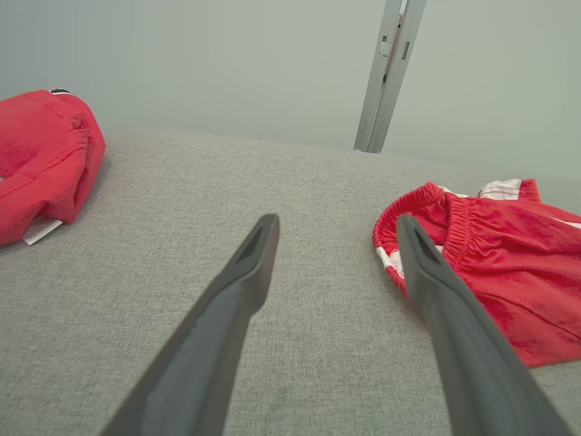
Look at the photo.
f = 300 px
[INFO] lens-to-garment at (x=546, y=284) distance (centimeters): 19.0
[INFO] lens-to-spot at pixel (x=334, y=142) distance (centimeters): 72.6
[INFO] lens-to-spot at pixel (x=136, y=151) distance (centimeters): 36.2
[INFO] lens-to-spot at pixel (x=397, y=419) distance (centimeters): 15.8
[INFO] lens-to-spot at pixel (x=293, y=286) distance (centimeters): 21.7
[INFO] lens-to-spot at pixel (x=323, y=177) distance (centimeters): 34.2
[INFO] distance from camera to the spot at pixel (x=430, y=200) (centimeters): 24.6
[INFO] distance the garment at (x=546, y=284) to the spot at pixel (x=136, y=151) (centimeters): 42.2
